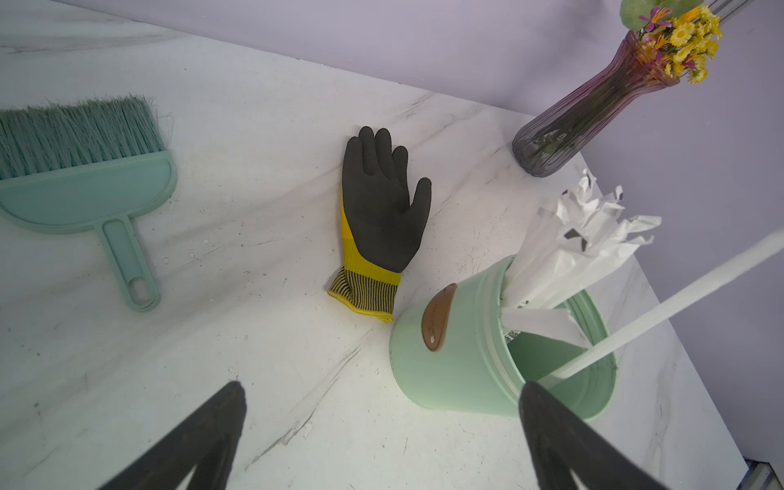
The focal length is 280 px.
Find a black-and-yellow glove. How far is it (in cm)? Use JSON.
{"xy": [382, 223], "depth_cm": 32.8}
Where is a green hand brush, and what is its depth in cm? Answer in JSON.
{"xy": [88, 172], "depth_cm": 23.3}
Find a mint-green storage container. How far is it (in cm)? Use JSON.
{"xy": [472, 376], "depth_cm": 18.8}
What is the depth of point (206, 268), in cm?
25.0
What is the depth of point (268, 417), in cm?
22.7
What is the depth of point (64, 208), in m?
0.220
